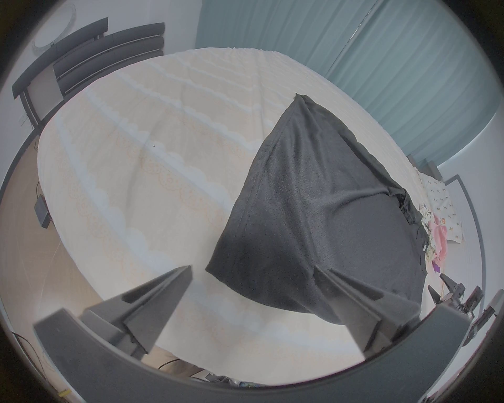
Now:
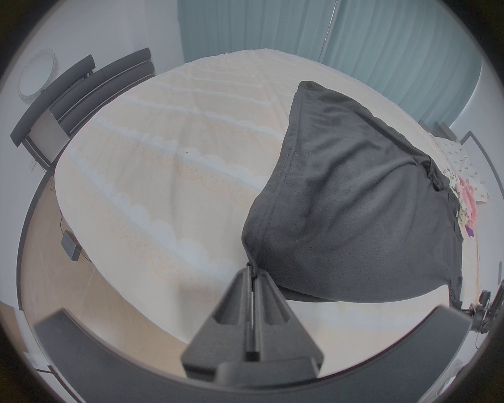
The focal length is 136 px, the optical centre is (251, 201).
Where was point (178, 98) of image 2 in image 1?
[166, 86]
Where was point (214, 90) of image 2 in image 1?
[203, 85]
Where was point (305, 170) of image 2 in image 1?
[258, 184]
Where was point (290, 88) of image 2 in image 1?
[281, 98]
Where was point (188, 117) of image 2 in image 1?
[167, 109]
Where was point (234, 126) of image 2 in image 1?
[206, 127]
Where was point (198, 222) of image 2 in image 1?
[146, 215]
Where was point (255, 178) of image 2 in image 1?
[207, 183]
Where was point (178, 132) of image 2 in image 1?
[153, 124]
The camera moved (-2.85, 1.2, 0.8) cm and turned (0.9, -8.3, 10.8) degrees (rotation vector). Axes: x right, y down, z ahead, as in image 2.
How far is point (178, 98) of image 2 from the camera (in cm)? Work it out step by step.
Same point in image 1: (166, 86)
Lens distortion: too large to triangulate
Depth by eye: about 18.8 cm
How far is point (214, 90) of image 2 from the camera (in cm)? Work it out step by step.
Same point in image 1: (203, 85)
Lens distortion: too large to triangulate
Depth by eye: about 20.6 cm
